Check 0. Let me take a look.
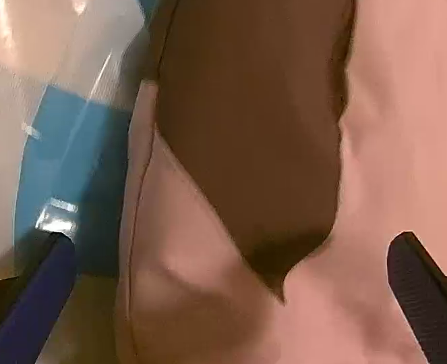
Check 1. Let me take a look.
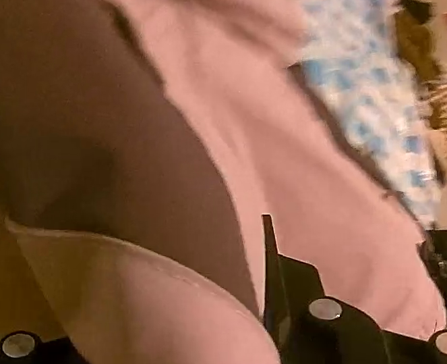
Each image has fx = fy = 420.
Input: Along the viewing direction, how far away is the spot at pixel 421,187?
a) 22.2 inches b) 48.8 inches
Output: b)
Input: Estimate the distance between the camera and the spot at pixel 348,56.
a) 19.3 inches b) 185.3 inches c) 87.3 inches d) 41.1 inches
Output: d)
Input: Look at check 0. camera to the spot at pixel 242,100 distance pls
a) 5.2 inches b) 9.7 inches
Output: a)
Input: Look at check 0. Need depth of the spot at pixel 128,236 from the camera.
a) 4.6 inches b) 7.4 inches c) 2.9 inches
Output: a)
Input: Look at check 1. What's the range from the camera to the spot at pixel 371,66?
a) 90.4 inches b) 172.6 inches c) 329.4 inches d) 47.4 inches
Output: d)
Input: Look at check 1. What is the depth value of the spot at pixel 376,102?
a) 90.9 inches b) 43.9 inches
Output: b)
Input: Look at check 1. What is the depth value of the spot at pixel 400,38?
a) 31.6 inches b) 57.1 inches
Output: b)
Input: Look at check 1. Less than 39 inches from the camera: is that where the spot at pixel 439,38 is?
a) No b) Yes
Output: a)
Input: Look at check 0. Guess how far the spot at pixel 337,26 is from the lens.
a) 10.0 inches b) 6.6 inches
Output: b)
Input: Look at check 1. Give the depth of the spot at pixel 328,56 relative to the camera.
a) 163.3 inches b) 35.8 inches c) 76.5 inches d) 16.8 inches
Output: b)
